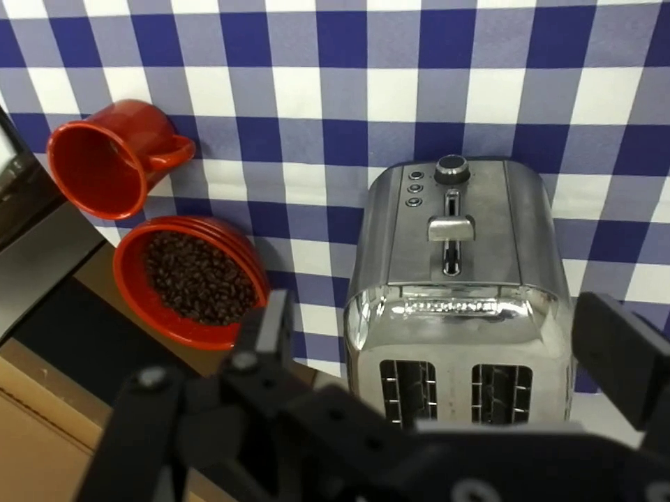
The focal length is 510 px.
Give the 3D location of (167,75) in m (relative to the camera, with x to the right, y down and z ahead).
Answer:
(-0.150, -0.157, 0.458)

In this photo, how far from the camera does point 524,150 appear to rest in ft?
1.404

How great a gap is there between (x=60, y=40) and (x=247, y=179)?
8.05 inches

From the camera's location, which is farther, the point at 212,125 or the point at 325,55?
the point at 212,125

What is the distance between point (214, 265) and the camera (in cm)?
52.7

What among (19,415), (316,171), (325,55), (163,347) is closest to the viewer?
(325,55)

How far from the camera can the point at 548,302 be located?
31.1 cm

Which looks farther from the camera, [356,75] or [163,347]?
[163,347]

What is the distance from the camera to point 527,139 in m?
0.422

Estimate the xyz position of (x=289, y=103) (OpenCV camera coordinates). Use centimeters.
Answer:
(-3.9, -12.9, 44.7)

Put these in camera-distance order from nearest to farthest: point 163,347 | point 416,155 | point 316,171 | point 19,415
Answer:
point 416,155 → point 316,171 → point 19,415 → point 163,347

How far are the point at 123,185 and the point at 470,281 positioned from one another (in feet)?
1.122

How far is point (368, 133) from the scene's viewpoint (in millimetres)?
447

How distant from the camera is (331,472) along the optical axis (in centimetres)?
9.6

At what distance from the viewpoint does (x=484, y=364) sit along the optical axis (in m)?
0.341

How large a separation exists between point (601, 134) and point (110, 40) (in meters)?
0.421

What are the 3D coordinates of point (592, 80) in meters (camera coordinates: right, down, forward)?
(0.194, -0.129, 0.387)

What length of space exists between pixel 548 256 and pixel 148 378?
0.292 metres

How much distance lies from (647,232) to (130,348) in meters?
0.781

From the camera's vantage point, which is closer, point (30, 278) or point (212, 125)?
point (212, 125)

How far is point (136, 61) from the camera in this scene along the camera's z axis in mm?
456

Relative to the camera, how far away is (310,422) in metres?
0.089

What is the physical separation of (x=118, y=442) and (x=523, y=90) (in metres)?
0.396
